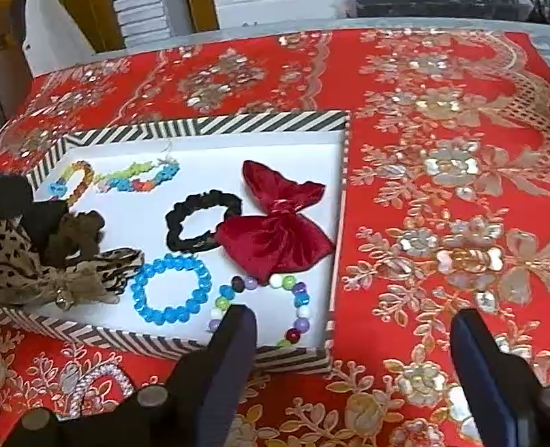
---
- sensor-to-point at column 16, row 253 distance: 29.3 centimetres
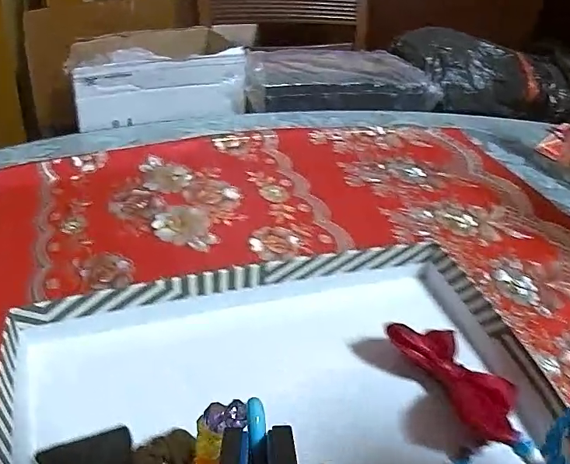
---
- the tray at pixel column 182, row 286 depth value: 31.9 centimetres
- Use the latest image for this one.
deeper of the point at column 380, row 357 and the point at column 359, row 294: The point at column 359, row 294
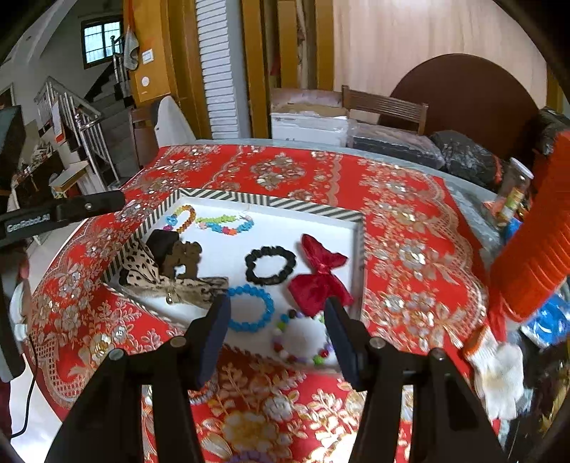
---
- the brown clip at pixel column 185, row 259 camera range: 27.9 centimetres
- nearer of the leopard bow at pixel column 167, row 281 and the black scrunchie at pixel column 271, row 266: The leopard bow
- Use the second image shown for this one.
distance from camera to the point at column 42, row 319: 28.9 centimetres
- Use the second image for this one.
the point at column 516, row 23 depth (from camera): 122.2 centimetres
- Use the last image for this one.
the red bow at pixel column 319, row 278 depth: 24.0 centimetres
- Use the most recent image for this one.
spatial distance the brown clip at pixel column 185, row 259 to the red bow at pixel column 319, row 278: 17.7 centimetres
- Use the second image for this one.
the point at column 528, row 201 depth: 54.6 centimetres
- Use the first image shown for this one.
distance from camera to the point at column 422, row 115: 39.7 centimetres
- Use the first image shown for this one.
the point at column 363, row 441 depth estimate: 20.1 centimetres
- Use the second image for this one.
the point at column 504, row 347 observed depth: 30.9 centimetres
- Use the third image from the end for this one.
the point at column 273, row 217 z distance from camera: 29.7 centimetres
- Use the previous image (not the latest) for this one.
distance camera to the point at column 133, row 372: 28.9 centimetres
